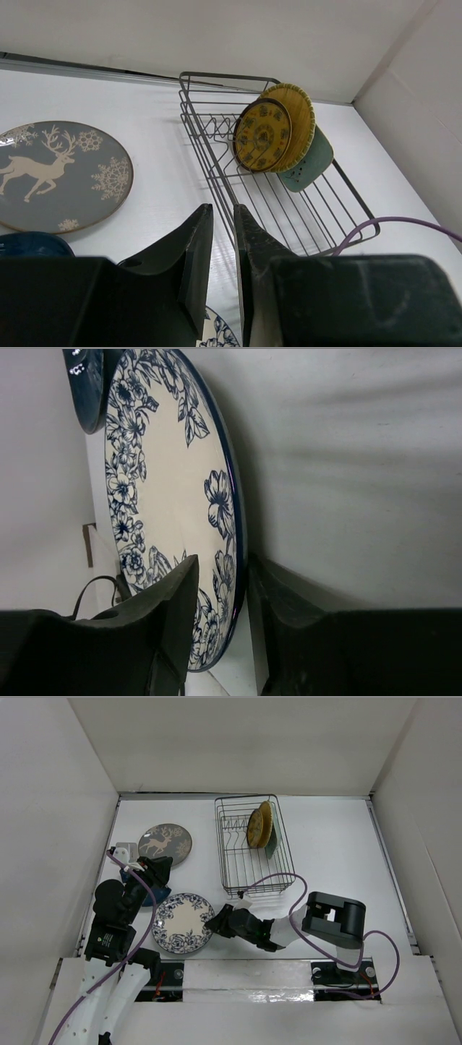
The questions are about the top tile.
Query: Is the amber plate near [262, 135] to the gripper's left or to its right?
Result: right
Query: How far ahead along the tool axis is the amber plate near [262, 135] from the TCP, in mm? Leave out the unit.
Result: 347
